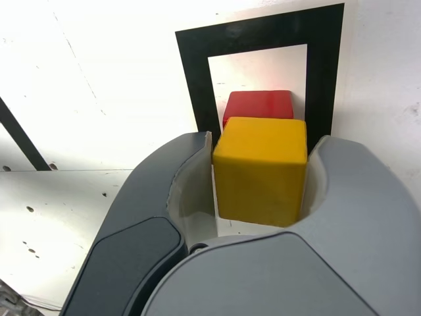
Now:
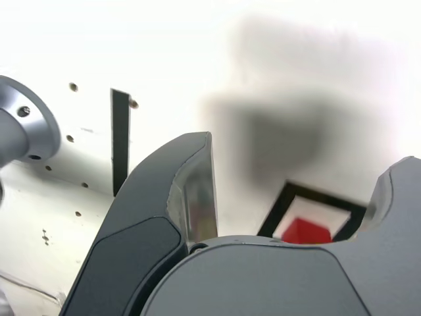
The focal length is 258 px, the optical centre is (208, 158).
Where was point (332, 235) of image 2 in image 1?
[303, 102]
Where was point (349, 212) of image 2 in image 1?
[302, 41]
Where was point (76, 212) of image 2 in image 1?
[28, 208]
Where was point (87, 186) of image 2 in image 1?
[9, 169]
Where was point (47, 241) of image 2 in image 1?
[35, 253]
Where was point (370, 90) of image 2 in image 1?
out of view
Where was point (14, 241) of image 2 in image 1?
[16, 264]
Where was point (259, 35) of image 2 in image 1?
out of view
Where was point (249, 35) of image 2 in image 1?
out of view
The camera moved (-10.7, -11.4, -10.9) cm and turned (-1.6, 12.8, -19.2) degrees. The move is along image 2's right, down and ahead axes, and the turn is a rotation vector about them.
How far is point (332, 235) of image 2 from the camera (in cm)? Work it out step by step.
Same point in image 1: (303, 102)
Lens distortion: small
With the camera's turn undone = (303, 102) rotated by (1.6, -12.8, 19.2) degrees = (256, 121)
Shift in y = 121 - 235 = -114 px
Pixels from centre = 121 - 158 = -37 px
Depth = (focal length * move down - pixels from centre * move ahead) / shift = (258 * (-11.4) - (-37) * (-10.9)) / (-114) = (-2941.2 - 403.3) / (-114) = -3344.5 / (-114) = 29.3 cm
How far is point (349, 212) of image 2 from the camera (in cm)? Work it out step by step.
Same point in image 1: (302, 41)
Lens distortion: small
With the camera's turn undone = (302, 41) rotated by (1.6, -12.8, 19.2) degrees = (274, 67)
Shift in y = 67 - 212 = -145 px
Pixels from centre = 67 - 158 = -91 px
Depth = (focal length * move down - pixels from centre * move ahead) / shift = (258 * (-11.4) - (-91) * (-10.9)) / (-145) = (-2941.2 - 991.9) / (-145) = -3933.1 / (-145) = 27.1 cm
